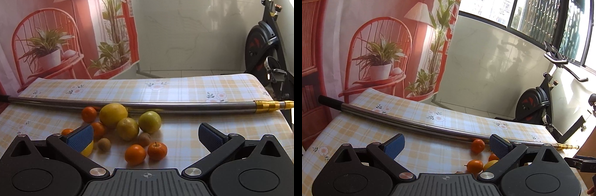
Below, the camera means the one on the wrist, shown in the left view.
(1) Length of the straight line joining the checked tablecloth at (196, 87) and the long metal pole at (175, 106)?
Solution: ~13.7 centimeters
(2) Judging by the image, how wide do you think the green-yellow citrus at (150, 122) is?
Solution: ~4.6 centimeters
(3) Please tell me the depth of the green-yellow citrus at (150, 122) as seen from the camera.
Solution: ~31.4 centimeters
